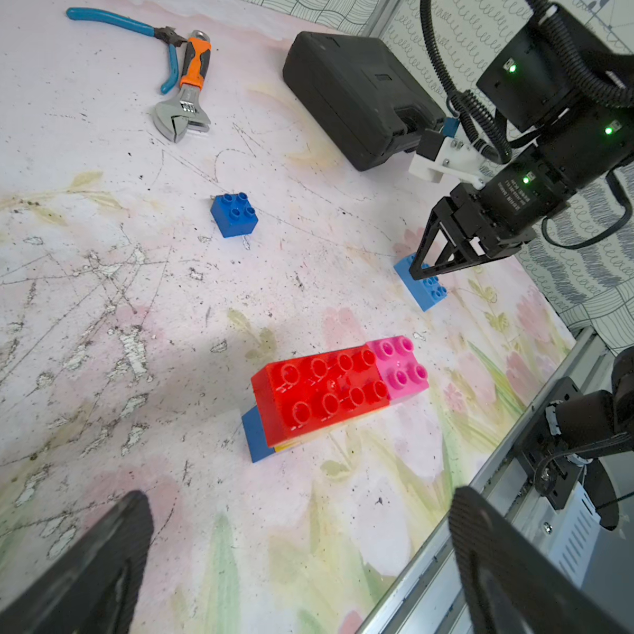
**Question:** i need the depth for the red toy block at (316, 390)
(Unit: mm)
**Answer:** 165 millimetres

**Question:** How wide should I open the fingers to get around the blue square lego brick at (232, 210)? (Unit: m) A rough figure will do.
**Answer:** 0.04 metres

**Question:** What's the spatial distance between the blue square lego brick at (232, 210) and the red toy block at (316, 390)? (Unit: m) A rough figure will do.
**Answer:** 0.21 metres

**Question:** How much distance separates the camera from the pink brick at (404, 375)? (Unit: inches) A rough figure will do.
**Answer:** 7 inches

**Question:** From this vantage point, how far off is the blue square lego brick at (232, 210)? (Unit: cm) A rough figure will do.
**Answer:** 32 centimetres

